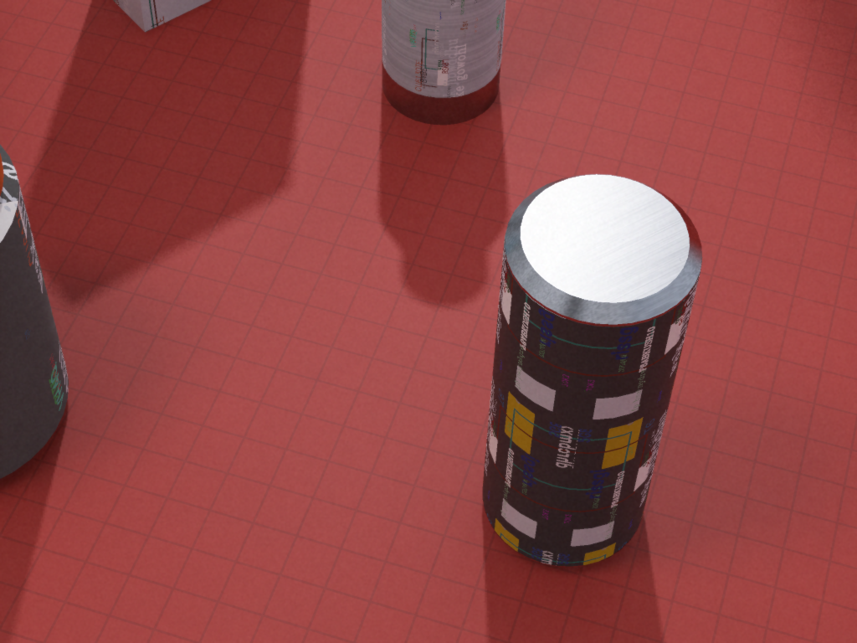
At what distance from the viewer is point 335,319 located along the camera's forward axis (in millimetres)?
589

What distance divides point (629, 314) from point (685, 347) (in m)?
0.165

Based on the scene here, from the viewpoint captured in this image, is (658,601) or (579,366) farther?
(658,601)

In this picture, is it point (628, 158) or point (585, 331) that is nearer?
point (585, 331)

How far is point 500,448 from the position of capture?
496mm

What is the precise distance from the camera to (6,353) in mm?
500

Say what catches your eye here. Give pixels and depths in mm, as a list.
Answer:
- can (585, 363): 439 mm

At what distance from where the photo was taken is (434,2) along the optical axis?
60.0 centimetres

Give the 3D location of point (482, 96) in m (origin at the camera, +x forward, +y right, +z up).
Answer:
(0.646, 0.021, 0.088)

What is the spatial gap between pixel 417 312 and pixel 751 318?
0.395 ft

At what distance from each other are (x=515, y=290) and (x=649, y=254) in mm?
36

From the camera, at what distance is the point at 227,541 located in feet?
1.745

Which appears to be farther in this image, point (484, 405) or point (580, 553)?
point (484, 405)

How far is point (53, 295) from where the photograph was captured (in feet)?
1.945

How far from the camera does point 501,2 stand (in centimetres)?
61.8

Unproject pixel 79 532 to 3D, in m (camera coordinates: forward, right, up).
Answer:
(0.533, -0.113, -0.068)

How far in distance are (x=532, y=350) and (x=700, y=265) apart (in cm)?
5.0

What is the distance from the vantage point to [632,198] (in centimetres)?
44.7
